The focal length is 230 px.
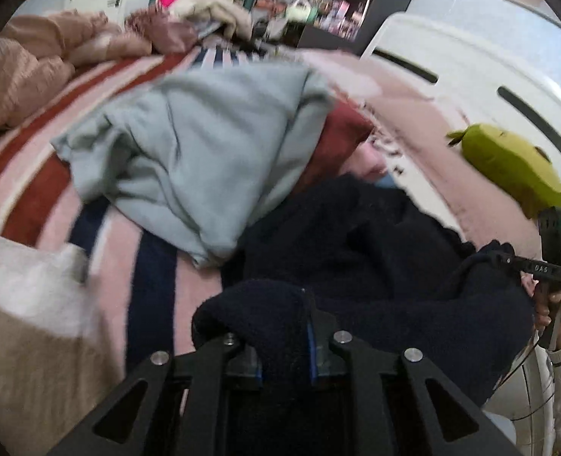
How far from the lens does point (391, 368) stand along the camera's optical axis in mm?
64

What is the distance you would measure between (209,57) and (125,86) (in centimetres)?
47.4

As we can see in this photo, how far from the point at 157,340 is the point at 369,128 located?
0.263m

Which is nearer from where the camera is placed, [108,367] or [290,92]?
[108,367]

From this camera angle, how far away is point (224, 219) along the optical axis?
14.7cm

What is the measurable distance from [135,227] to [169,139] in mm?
74

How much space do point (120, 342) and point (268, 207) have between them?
13.9 cm

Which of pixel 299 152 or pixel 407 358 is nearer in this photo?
pixel 407 358

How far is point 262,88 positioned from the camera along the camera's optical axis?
0.488 ft

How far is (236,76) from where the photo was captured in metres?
0.153

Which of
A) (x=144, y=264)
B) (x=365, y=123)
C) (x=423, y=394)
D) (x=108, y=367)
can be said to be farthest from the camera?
(x=365, y=123)

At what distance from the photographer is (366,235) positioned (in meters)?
0.181

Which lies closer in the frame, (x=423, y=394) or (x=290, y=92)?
(x=423, y=394)

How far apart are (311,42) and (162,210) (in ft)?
4.640

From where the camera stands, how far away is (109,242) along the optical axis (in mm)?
144

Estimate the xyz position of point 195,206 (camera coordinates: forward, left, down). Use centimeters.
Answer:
(14.4, 5.5, -1.4)

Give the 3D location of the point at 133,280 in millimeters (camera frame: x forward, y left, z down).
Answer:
(134, 101, 35)

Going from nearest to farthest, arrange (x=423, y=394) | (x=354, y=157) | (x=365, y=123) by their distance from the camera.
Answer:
(x=423, y=394) < (x=365, y=123) < (x=354, y=157)

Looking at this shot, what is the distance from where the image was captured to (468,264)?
0.641 feet

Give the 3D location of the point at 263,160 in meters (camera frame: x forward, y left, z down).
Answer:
(0.152, 0.011, -0.045)

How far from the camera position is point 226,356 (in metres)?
0.072

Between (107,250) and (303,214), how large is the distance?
0.153 meters

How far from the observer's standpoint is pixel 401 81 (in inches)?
31.18
